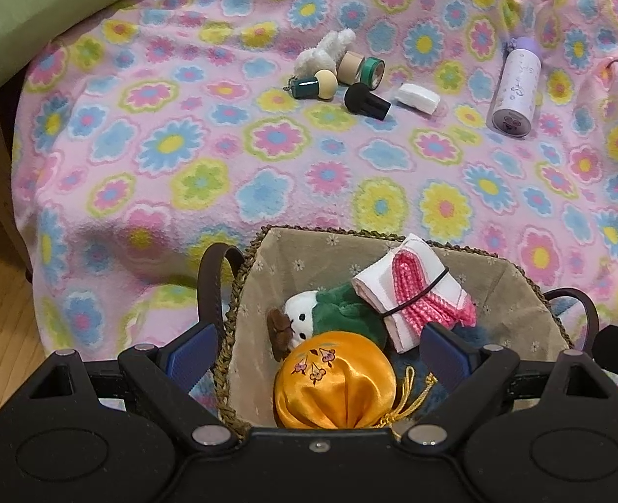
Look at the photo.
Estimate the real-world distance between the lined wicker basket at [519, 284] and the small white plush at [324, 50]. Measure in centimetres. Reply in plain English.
The lined wicker basket at [519, 284] and the small white plush at [324, 50] sit about 37 cm from each other.
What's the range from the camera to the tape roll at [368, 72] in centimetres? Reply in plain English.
From the viewpoint of this photo, the tape roll at [368, 72] is 46 cm away.
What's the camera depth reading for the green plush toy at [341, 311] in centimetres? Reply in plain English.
The camera is separated from the green plush toy at [341, 311] by 26 cm.
